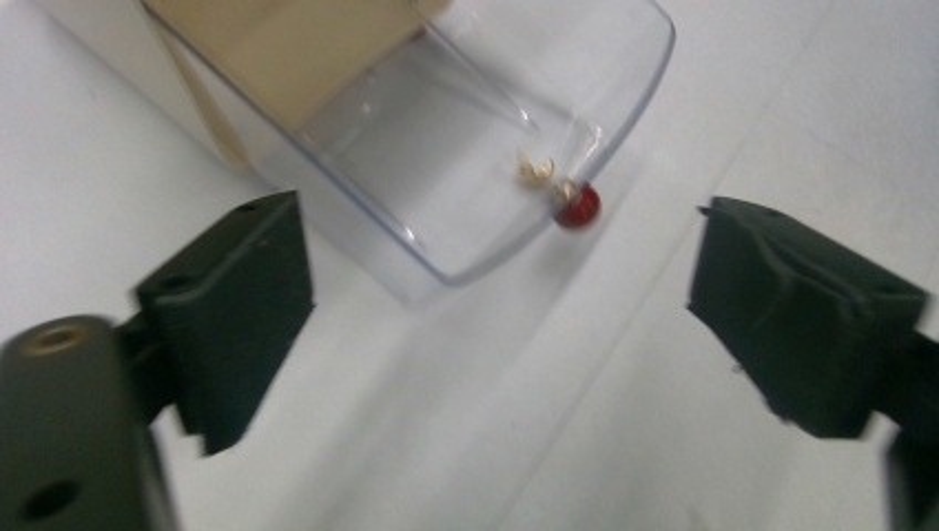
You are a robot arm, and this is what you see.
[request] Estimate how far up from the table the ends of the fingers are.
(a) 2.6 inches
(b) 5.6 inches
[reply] (a) 2.6 inches
